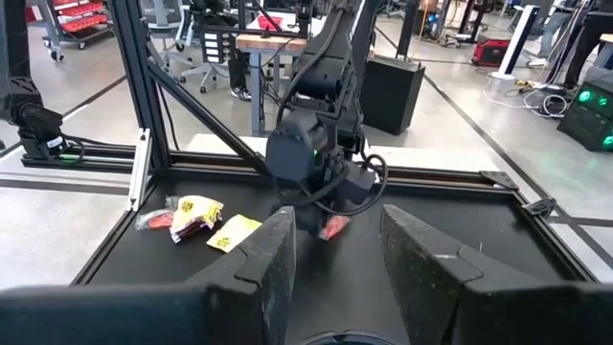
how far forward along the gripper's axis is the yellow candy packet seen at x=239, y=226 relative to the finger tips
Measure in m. 0.360 metres.
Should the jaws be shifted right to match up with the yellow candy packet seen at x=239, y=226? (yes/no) No.
